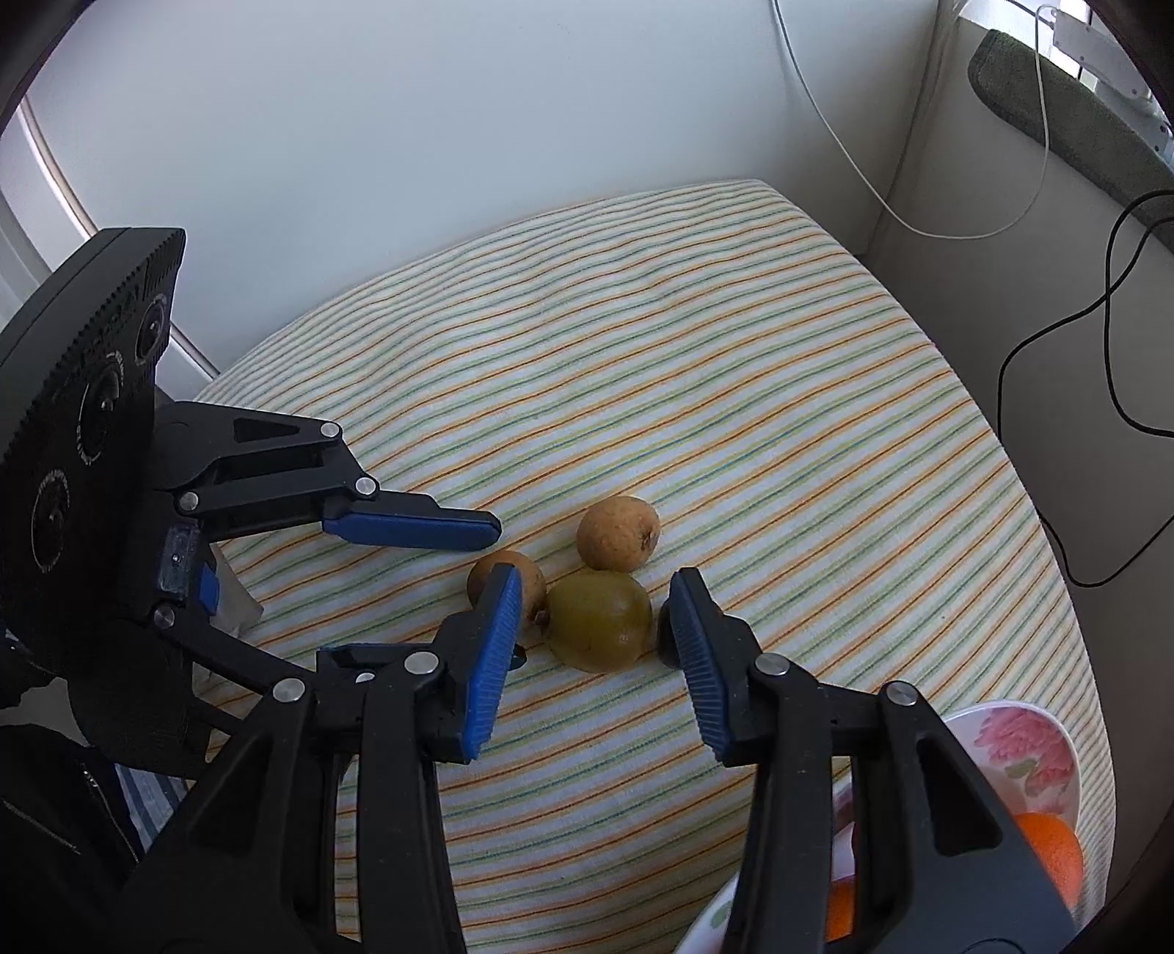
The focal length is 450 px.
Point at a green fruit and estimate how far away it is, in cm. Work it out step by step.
Location: (601, 614)
Opposite edges: (549, 620), (651, 620)
Span in the image = 651 - 549 = 102 px
Real span ≈ 2.9 cm
Depth = focal length × real span / span in the image = 450 × 2.9 / 102 = 12.8 cm
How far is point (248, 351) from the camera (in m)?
0.236
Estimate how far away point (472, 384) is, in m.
0.185
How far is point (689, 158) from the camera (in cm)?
24.9
